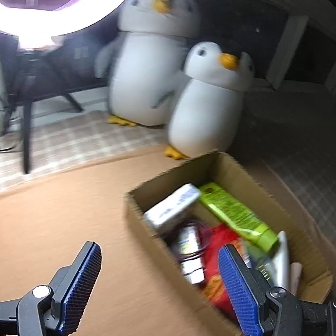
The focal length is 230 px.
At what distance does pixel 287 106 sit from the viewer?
708 mm

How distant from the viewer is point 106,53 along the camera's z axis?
1.273 feet

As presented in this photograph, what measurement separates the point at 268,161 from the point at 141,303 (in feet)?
1.25

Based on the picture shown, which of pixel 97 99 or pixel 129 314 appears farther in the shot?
pixel 97 99

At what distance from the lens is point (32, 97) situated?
0.986ft

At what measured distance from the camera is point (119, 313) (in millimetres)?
219

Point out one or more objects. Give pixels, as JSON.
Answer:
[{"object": "red pouch", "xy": [214, 255]}]

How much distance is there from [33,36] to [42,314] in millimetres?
333

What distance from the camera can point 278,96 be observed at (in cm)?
75.5

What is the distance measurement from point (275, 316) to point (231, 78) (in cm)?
30.3

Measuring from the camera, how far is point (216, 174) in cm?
36.2

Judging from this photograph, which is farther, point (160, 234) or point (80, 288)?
point (160, 234)

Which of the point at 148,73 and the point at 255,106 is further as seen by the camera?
the point at 255,106

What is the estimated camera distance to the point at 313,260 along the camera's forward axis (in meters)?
0.26

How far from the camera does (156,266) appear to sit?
268 mm

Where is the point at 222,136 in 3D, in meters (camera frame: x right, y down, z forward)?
(0.087, -0.051, 0.360)

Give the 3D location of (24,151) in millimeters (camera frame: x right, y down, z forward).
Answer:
(-231, -31, 317)

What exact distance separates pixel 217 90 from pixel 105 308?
322mm
